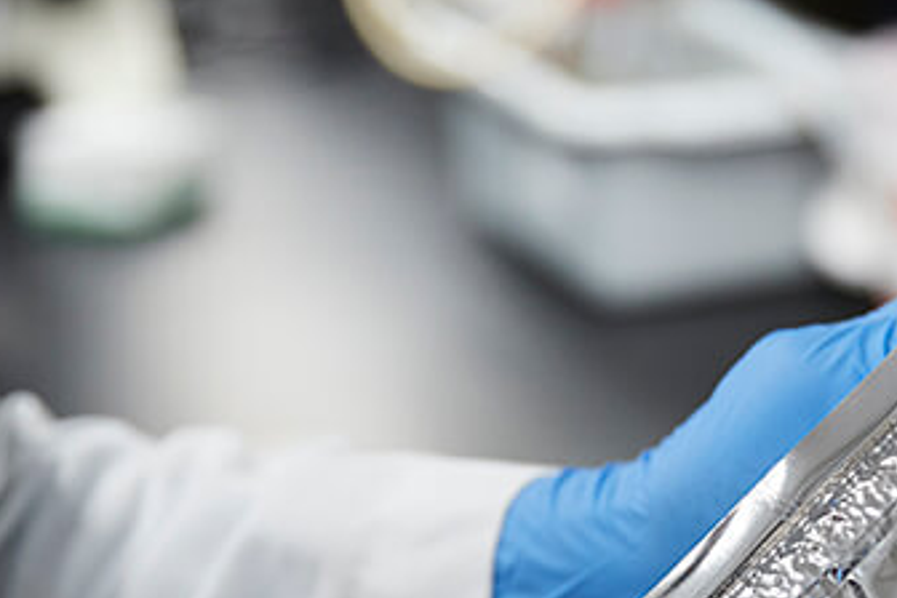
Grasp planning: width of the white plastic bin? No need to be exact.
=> 254 mm
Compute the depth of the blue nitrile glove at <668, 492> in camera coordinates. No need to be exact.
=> Looks like 612 mm.
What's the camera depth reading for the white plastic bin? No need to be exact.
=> Approximately 1581 mm.
